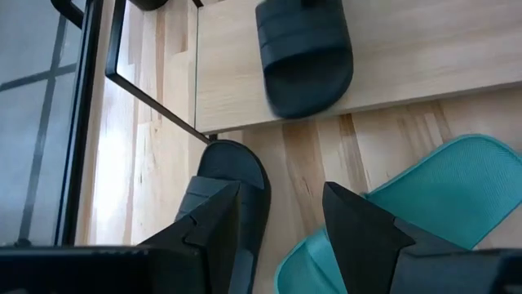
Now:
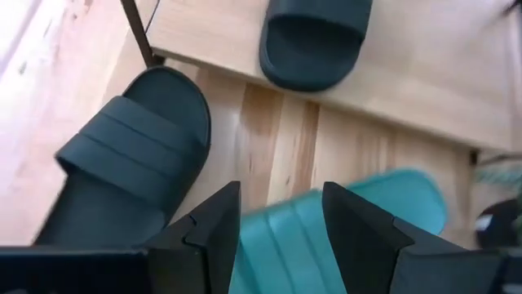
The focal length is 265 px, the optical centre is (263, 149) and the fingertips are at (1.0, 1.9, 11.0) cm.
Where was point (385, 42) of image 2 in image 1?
[386, 31]
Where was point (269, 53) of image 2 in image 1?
[272, 99]
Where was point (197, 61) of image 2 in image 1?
[234, 128]
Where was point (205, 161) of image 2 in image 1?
[270, 200]
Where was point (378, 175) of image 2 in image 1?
[433, 151]
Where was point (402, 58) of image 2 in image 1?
[411, 35]
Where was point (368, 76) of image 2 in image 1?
[380, 69]
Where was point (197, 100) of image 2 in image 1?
[247, 154]
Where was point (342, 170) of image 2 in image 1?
[395, 160]
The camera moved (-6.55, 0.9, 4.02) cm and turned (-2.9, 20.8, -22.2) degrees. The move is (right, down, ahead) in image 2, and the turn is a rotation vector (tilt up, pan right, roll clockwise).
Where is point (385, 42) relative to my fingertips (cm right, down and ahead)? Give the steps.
Same point in image 1: (386, 31)
Lens distortion: small
Corrected for the turn = (386, 31) rotated by (2.9, -20.8, 22.2) degrees = (319, 63)
Disparity in x = 319 − 385 = -66 px
Pixels from centre = 319 − 263 = 56 px
Depth = (focal length × move right − pixels from centre × move ahead) ÷ disparity = (265 × (-6.55) − 56 × 4.02) ÷ (-66) = (-1735.75 − 225.12) ÷ (-66) = -1960.87 ÷ (-66) = 29.7 cm
Right of the camera ≈ 13.9 cm
Down from the camera ≈ -12.0 cm
Offset = (right, down, depth) − fingertips = (13.9, -12.0, 29.7) − (1.0, 1.9, 11.0) = (12.9, -13.9, 18.7) cm
If I closed now, would that point be between the fingertips? no
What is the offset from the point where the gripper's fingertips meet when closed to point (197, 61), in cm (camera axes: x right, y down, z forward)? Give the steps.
Same point in image 1: (234, 128)
Lens distortion: small
Corrected for the turn = (234, 128) rotated by (2.9, -20.8, 22.2) degrees = (145, 81)
Disparity in x = 145 − 197 = -52 px
Pixels from centre = 145 − 263 = -118 px
Depth = (focal length × move right − pixels from centre × move ahead) ÷ disparity = (265 × (-6.55) − (-118) × 4.02) ÷ (-52) = (-1735.75 − (-474.36)) ÷ (-52) = -1261.39 ÷ (-52) = 24.3 cm
Right of the camera = (x − centre x) × depth ÷ focal length = (197 − 263) × 24.3 ÷ 265 = -6.1 cm
Down from the camera = (y − centre y) × depth ÷ focal length = (61 − 149) × 24.3 ÷ 265 = -8.1 cm
Offset = (right, down, depth) − fingertips = (-6.1, -8.1, 24.3) − (1.0, 1.9, 11.0) = (-7.1, -10.0, 13.3) cm
If I closed now, would that point be between the fingertips? no
